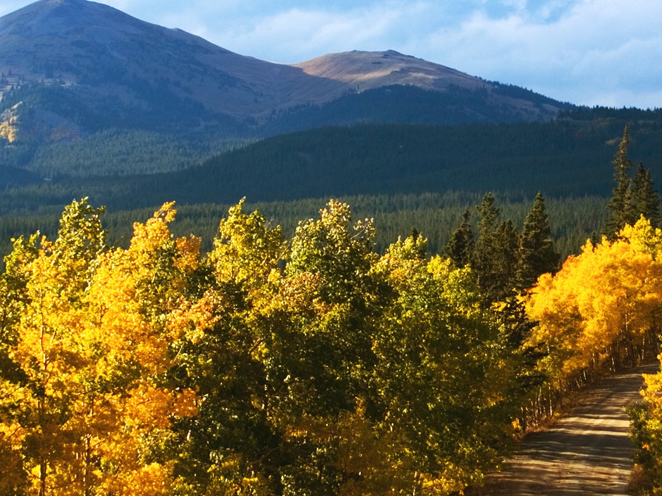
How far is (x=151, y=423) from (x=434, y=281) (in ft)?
70.4

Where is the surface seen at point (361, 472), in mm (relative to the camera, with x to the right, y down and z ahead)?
(952, 6930, 29361)

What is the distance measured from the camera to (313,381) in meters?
28.2

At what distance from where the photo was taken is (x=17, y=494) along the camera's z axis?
2595 cm

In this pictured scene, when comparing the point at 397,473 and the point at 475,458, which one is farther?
the point at 475,458

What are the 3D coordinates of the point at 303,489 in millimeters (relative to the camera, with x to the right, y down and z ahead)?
(-787, 7153, 28485)

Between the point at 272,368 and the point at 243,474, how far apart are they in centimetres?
397

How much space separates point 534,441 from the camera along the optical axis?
68393 millimetres

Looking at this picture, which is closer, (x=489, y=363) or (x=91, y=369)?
(x=91, y=369)

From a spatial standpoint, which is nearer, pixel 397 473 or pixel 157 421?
pixel 157 421

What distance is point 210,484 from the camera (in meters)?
27.3

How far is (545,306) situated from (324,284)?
50706mm

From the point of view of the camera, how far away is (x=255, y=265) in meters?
30.6

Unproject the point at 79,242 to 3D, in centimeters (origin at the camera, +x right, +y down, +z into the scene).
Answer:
(-749, -14, 3038)

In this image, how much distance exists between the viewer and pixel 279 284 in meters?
28.9

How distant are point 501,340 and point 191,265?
2860cm

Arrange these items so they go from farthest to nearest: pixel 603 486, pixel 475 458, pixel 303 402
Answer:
pixel 603 486 → pixel 475 458 → pixel 303 402

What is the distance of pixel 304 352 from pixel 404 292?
36.0ft

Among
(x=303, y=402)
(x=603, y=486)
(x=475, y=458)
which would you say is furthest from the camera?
(x=603, y=486)

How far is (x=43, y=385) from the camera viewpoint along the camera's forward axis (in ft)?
78.2

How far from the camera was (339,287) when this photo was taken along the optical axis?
29.5 meters

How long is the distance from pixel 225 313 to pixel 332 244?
4930 millimetres

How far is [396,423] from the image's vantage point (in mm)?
33391
